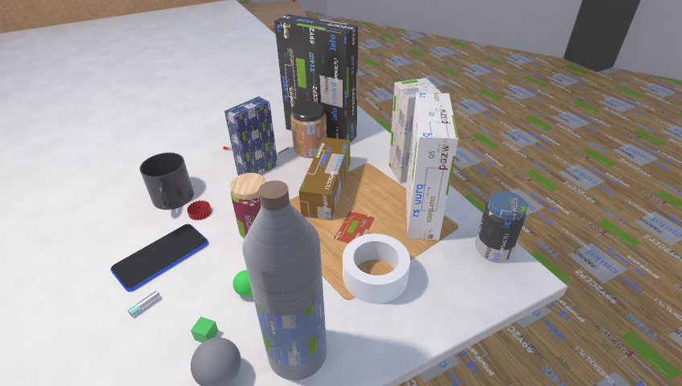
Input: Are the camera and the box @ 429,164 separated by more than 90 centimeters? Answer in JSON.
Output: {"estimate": false}
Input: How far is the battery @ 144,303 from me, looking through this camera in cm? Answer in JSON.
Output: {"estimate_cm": 68.7}
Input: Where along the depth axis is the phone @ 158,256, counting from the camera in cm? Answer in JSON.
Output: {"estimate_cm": 77.1}
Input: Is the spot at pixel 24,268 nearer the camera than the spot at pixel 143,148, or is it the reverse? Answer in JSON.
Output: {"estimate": "spot at pixel 24,268"}
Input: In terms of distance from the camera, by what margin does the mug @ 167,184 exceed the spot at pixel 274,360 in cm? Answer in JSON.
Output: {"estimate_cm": 26.5}
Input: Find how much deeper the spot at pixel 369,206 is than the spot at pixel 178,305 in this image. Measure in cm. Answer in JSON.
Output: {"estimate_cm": 18.1}
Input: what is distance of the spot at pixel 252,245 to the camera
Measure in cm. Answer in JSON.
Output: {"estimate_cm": 45.7}
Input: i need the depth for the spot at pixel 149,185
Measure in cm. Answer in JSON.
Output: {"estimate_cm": 84.6}
